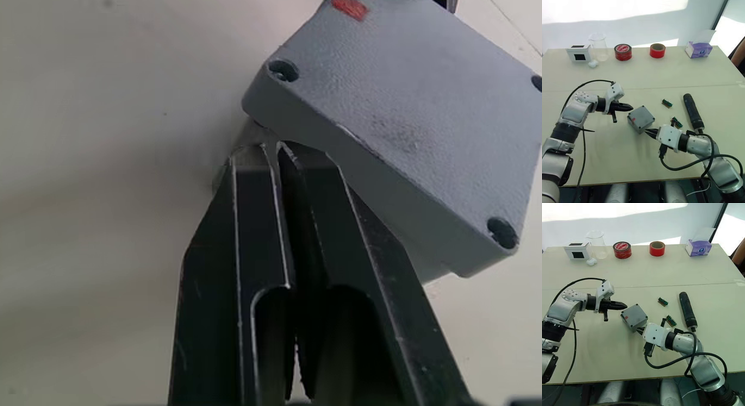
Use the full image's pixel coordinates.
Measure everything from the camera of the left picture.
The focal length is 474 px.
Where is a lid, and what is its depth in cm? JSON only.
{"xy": [410, 124], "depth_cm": 11.2}
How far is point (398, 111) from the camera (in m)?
0.113
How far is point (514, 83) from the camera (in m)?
0.135
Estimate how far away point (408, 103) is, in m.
0.116
